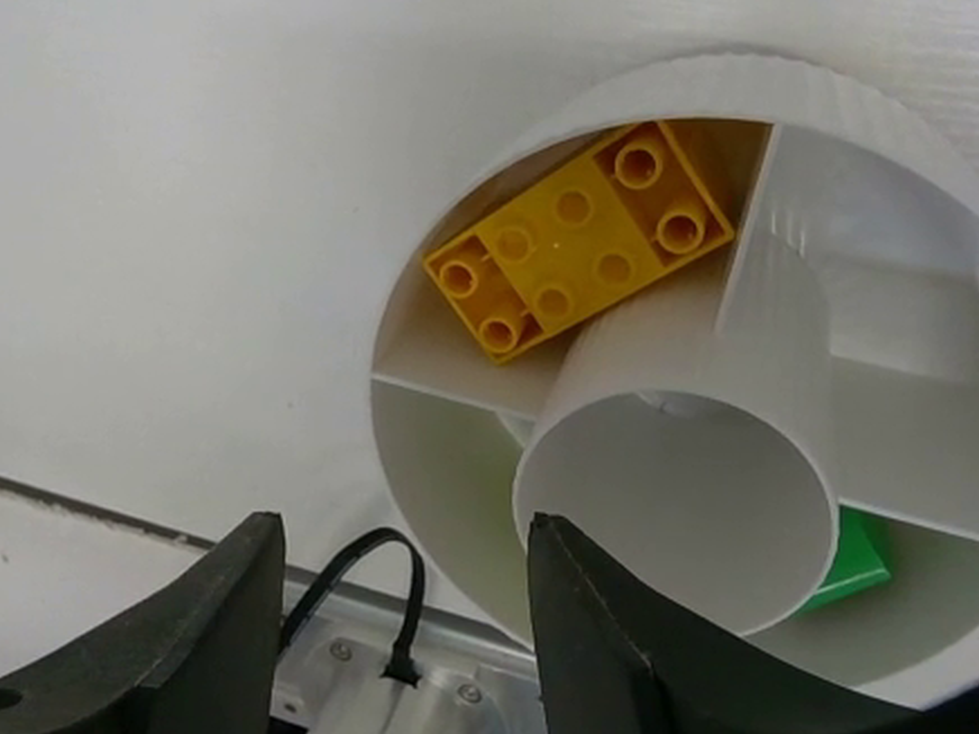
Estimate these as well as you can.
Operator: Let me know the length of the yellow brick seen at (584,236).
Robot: It comes to about 2.5 inches.
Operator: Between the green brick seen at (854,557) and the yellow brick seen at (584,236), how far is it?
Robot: They're about 4.2 inches apart.
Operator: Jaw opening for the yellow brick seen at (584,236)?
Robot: Best guess: 1.3 inches.
